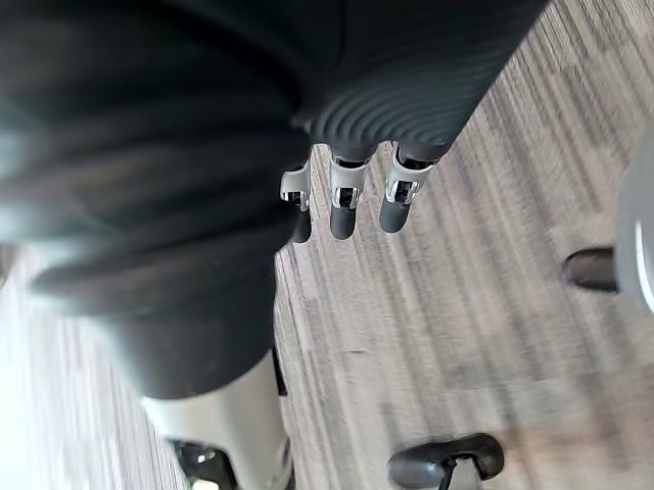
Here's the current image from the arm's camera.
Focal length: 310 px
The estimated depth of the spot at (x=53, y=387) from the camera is 1.232 m.
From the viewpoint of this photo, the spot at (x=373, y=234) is 0.665 m away.
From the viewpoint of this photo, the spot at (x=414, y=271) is 0.624 m away.
